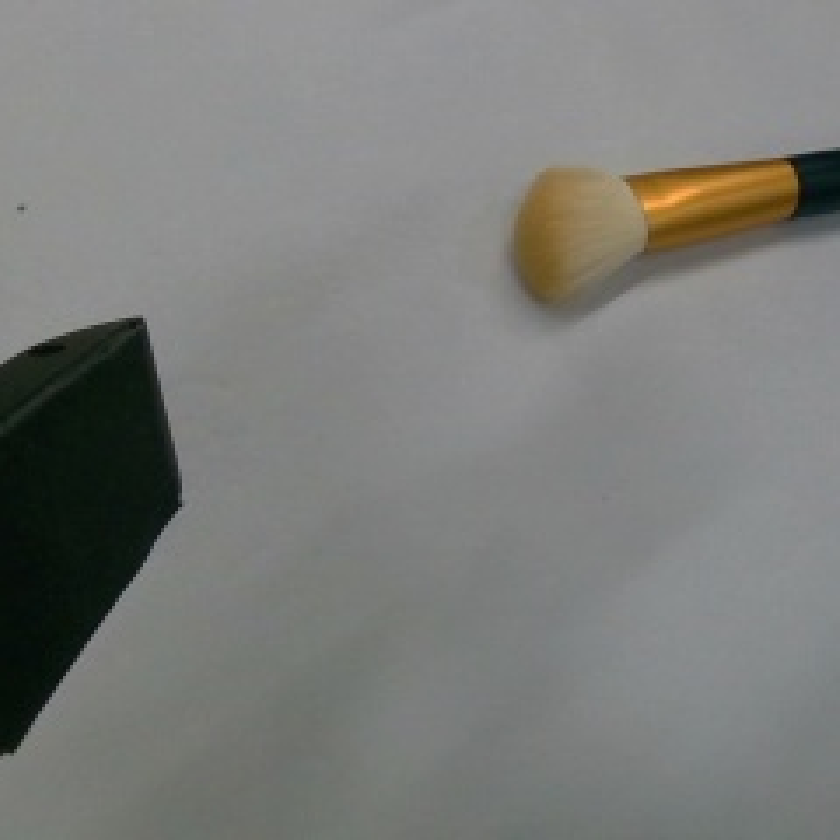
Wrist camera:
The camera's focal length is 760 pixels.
Teleop here, how wide is the gold ferrule at pixel (708, 201) so I can set the jaws? Use a full sentence.
The real width of the gold ferrule at pixel (708, 201) is roughly 1.9 cm.

How far away does the gold ferrule at pixel (708, 201) sit from the point where this was shot? Use a full sentence.
In this image, the depth of the gold ferrule at pixel (708, 201) is roughly 19.8 cm.

Report the depth value at the makeup brush at pixel (600, 218). Use a full sentence.
In this image, the depth of the makeup brush at pixel (600, 218) is roughly 18.8 cm.

